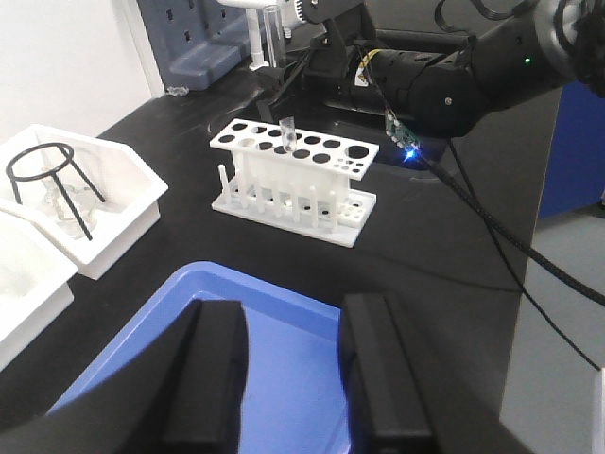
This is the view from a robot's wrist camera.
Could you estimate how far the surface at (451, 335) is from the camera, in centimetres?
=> Close to 48.9 centimetres.
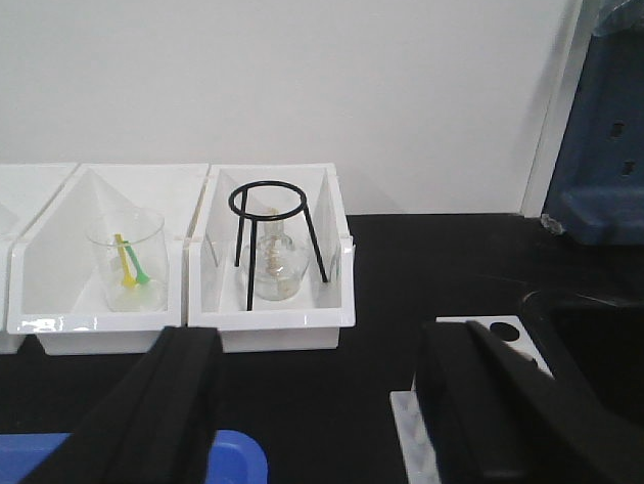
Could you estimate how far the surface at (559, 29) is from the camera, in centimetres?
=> Close to 61.3 centimetres.
